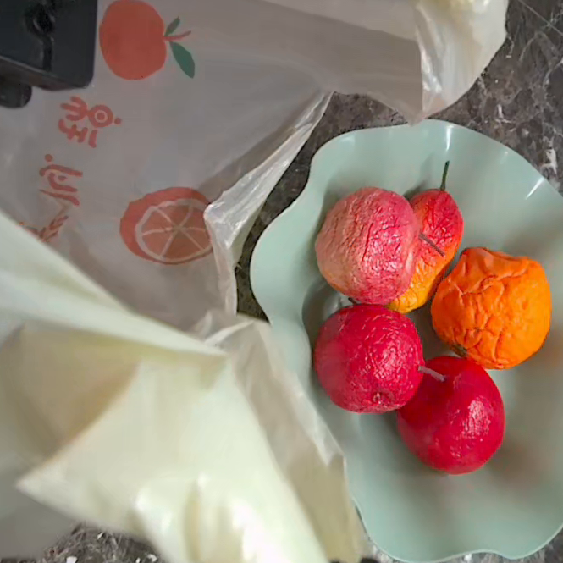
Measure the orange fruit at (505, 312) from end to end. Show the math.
Actual size ~ 6.7 cm
Edge pixels: (433, 297), (550, 322)
Size in pixels = sqrt((550 - 433)**2 + (322 - 297)**2) = 120 px
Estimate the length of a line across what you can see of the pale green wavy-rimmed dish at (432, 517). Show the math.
Actual size ~ 22.8 cm
Edge pixels: (359, 131), (552, 537)
Size in pixels = sqrt((552 - 359)**2 + (537 - 131)**2) = 450 px
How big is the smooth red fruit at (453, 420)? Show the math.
Actual size ~ 5.7 cm
Edge pixels: (427, 464), (485, 370)
Size in pixels = sqrt((485 - 427)**2 + (464 - 370)**2) = 110 px
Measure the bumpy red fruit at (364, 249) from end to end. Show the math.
Actual size ~ 5.4 cm
Edge pixels: (358, 300), (373, 188)
Size in pixels = sqrt((373 - 358)**2 + (300 - 188)**2) = 113 px
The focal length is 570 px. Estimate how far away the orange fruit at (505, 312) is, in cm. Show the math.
Distance from the camera = focal length * actual size / size in pixels = 570 * 6.7 / 120 = 31.8 cm
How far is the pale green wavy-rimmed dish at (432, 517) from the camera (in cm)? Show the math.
Distance from the camera = focal length * actual size / size in pixels = 570 * 22.8 / 450 = 28.9 cm
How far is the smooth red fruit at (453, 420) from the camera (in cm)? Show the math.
Distance from the camera = focal length * actual size / size in pixels = 570 * 5.7 / 110 = 29.5 cm
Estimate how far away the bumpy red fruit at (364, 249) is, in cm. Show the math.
Distance from the camera = focal length * actual size / size in pixels = 570 * 5.4 / 113 = 27.2 cm
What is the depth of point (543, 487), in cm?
31.3
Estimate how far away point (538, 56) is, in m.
0.48
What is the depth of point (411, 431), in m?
0.31
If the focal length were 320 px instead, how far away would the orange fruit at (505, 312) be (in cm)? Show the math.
Distance from the camera = focal length * actual size / size in pixels = 320 * 6.7 / 120 = 17.9 cm
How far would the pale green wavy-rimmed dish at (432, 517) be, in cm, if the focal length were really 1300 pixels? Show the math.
Distance from the camera = focal length * actual size / size in pixels = 1300 * 22.8 / 450 = 65.9 cm
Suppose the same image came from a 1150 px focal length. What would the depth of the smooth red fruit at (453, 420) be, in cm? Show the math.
Distance from the camera = focal length * actual size / size in pixels = 1150 * 5.7 / 110 = 59.6 cm
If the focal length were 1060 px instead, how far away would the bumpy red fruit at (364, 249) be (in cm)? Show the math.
Distance from the camera = focal length * actual size / size in pixels = 1060 * 5.4 / 113 = 50.7 cm
